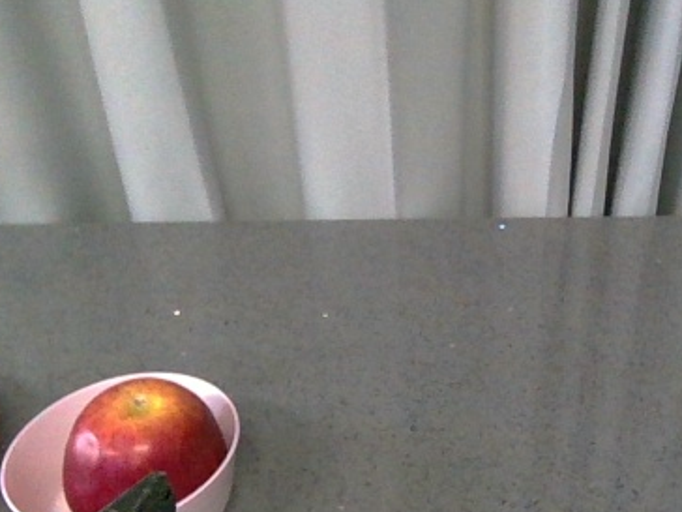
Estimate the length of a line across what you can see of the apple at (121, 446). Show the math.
Actual span: about 7.4 cm
Edge pixels: (65, 458), (217, 427)
Span in the image = sqrt((217 - 65)^2 + (458 - 427)^2) = 155 px
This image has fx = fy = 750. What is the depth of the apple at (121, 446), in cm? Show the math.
Distance from the camera = focal length * actual span / span in the image = 750 * 7.4 / 155 = 35.8 cm
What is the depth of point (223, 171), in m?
0.727
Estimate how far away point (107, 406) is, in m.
0.371
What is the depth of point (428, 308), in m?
0.593
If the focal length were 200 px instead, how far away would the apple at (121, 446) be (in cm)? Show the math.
Distance from the camera = focal length * actual span / span in the image = 200 * 7.4 / 155 = 9.5 cm
